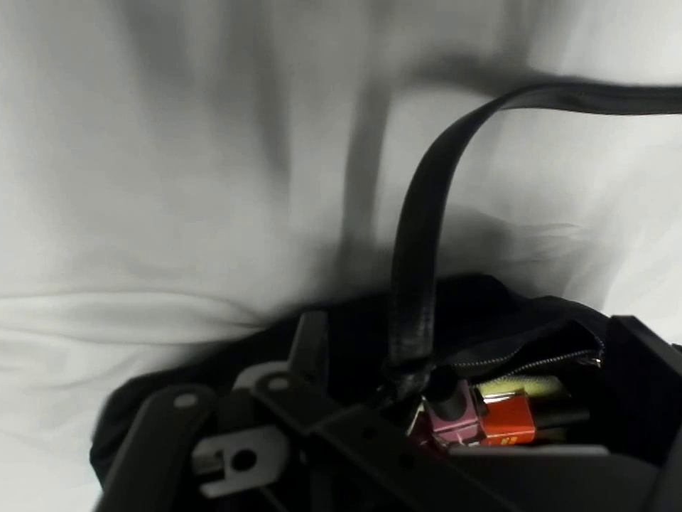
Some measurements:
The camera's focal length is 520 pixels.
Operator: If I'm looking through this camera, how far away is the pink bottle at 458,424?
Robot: 26.4 centimetres.
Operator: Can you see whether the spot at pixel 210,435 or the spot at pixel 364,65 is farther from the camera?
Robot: The spot at pixel 364,65.
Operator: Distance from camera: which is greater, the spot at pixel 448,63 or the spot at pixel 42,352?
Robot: The spot at pixel 42,352.
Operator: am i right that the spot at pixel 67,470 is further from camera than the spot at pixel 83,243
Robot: Yes.
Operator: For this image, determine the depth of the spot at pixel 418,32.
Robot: 18.8 centimetres.
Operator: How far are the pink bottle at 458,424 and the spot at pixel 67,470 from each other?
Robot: 22.0 centimetres.
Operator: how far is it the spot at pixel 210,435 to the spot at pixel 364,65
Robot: 14.0 centimetres.
